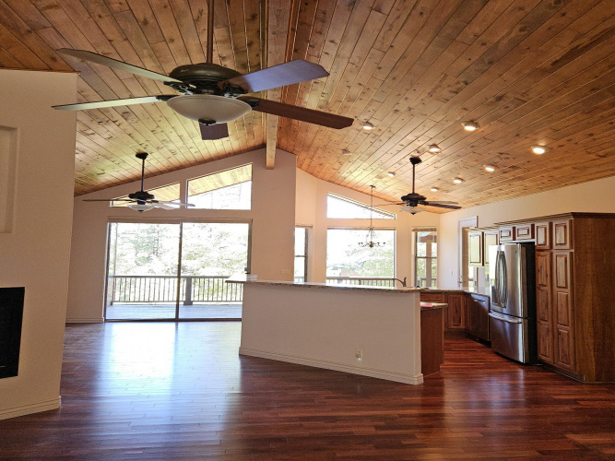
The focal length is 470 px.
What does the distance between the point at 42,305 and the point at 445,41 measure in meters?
3.78

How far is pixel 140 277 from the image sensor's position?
9.39 m

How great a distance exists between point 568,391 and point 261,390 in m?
2.99

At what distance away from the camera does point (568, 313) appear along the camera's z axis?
16.0 feet

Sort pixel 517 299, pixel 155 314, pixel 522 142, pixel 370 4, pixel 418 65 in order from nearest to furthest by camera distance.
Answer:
pixel 370 4 → pixel 418 65 → pixel 522 142 → pixel 517 299 → pixel 155 314

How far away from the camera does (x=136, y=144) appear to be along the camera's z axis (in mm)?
6718

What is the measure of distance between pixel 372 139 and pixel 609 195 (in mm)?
2849

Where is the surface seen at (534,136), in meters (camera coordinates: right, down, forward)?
(2.20, -0.91, 4.42)

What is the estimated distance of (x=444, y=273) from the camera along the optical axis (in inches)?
369

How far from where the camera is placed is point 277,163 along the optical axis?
29.9 feet

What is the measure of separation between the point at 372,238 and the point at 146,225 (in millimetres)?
4580

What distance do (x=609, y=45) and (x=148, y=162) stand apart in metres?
6.89

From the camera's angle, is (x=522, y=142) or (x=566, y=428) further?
(x=522, y=142)

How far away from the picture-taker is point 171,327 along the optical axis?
8424 mm

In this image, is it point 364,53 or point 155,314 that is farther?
point 155,314

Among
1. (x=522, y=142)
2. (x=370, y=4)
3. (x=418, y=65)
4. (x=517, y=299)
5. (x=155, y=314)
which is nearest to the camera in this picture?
(x=370, y=4)

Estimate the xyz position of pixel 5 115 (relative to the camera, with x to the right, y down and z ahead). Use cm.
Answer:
(-235, -90, 383)

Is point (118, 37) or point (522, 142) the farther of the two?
point (522, 142)

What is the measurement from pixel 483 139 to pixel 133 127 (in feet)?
13.7

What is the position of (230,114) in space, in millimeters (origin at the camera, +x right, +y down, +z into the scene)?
(-366, -552, 2266)

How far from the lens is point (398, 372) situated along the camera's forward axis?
15.9 feet

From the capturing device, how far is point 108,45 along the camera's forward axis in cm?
371

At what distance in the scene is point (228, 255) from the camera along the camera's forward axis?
30.3ft
